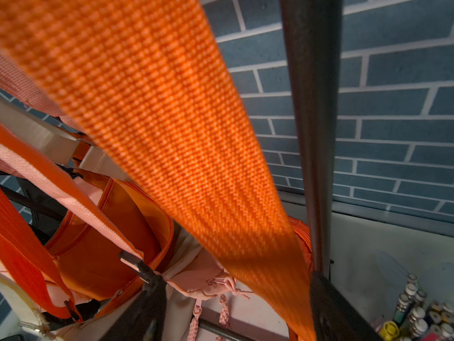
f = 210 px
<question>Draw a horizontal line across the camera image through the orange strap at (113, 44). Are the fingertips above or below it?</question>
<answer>Below.</answer>
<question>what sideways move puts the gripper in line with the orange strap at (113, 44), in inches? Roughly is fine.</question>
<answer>Left: 1 in.</answer>
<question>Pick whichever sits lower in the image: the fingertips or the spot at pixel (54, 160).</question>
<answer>The fingertips.</answer>
